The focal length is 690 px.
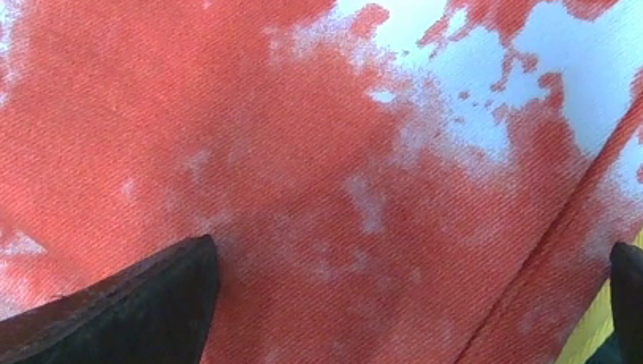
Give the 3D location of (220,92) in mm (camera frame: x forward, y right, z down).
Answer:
(164, -22, -21)

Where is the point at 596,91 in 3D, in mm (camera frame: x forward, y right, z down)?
(139, 59, -20)

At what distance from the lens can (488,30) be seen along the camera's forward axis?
0.491 ft

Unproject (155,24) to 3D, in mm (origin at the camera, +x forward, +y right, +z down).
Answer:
(168, -38, -37)

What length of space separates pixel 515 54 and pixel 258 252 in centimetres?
7.2

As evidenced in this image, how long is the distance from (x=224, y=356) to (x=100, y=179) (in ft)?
0.159

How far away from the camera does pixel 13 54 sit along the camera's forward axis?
16.9 cm

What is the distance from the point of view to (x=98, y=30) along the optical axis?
16.8 cm

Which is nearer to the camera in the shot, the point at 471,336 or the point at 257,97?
the point at 471,336

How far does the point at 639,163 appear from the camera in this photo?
0.139 meters

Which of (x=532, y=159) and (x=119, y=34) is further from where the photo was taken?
(x=119, y=34)

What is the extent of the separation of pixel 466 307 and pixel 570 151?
40 millimetres

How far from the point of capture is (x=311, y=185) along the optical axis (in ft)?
0.511

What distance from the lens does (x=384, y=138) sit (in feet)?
0.506

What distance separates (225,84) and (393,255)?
0.056 m

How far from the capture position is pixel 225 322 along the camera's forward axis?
0.512 ft

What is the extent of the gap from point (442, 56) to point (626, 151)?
0.151ft

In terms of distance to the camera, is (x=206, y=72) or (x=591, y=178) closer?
(x=591, y=178)

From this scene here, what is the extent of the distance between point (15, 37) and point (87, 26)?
0.053 feet

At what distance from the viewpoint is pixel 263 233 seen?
0.156 m

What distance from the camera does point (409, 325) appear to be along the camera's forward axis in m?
0.143
